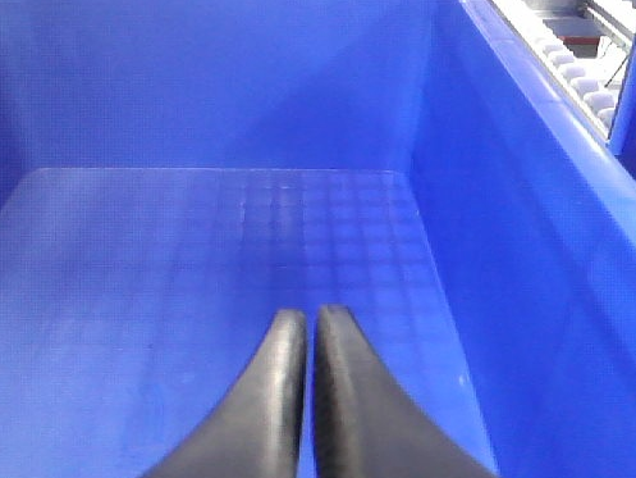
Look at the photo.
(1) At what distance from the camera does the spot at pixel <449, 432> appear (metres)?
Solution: 0.312 metres
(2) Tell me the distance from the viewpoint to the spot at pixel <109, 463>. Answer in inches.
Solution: 11.7 inches
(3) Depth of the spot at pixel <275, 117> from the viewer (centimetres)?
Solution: 46.6 centimetres
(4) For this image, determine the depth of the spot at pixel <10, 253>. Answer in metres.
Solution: 0.413 metres
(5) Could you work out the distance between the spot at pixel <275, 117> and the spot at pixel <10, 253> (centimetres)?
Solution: 20.3 centimetres
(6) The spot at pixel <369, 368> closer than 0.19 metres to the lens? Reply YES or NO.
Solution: YES
